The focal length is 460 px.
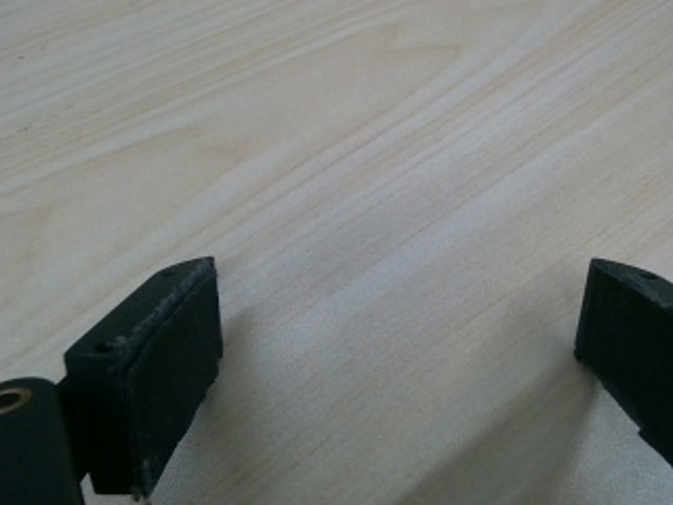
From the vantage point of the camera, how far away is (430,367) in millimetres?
107

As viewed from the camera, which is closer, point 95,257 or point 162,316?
point 162,316

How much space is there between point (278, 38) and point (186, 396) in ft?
0.427

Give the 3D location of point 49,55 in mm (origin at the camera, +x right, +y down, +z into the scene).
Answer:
(-100, -68, 163)

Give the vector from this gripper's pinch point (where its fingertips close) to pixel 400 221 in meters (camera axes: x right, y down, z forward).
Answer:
(0.002, -0.016, 0.013)

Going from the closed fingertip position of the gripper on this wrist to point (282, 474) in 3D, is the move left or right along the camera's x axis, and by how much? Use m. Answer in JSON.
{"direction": "left", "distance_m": 0.027}

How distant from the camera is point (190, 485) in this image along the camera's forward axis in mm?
99

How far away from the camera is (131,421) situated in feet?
0.206

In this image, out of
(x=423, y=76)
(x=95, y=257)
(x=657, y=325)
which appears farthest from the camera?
(x=423, y=76)

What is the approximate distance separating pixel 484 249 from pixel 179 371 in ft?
0.268

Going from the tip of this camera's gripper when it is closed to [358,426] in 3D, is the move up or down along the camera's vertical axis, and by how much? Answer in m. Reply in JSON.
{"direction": "down", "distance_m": 0.032}

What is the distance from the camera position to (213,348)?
9.2cm

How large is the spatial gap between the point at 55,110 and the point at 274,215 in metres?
0.084

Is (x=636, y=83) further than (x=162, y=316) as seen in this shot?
Yes

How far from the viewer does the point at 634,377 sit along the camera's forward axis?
0.073 meters

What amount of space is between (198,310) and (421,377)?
5.4 cm

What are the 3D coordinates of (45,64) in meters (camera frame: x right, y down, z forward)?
(-0.100, -0.065, 0.161)

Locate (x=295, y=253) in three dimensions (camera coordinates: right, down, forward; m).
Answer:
(-0.011, 0.000, 0.123)

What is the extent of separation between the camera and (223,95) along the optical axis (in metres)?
0.150

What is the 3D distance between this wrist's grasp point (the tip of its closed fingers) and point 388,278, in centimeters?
0.6

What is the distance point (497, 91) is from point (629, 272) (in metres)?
0.089

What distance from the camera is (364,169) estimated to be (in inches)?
5.28

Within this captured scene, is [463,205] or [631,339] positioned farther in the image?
[463,205]

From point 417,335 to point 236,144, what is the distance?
0.079 m

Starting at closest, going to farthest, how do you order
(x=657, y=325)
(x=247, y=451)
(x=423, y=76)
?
(x=657, y=325), (x=247, y=451), (x=423, y=76)

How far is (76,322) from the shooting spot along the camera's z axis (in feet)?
0.385

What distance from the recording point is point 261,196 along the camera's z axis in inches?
5.18
